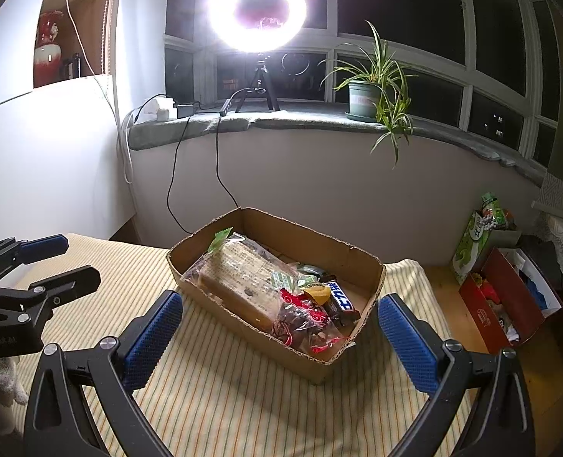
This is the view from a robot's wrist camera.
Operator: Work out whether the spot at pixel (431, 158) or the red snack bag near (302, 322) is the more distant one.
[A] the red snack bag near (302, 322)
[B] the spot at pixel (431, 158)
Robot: [B]
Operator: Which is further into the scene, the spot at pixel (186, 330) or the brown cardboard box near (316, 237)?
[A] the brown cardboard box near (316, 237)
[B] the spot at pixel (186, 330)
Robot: [A]
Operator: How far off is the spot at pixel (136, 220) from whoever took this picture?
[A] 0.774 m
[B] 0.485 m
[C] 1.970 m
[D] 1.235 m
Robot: [A]
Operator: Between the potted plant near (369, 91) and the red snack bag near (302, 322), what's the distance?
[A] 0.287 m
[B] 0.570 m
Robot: [B]
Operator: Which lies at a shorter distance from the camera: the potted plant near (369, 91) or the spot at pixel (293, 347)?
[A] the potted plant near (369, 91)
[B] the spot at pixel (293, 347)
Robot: [B]
